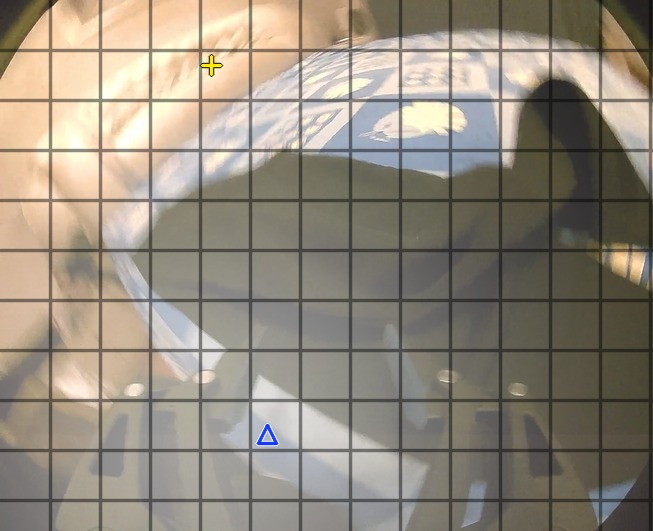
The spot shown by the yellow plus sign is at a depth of 89.3 centimetres.
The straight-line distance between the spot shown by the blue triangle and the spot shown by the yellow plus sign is 147.2 centimetres.
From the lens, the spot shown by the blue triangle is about 12.5 centimetres away.
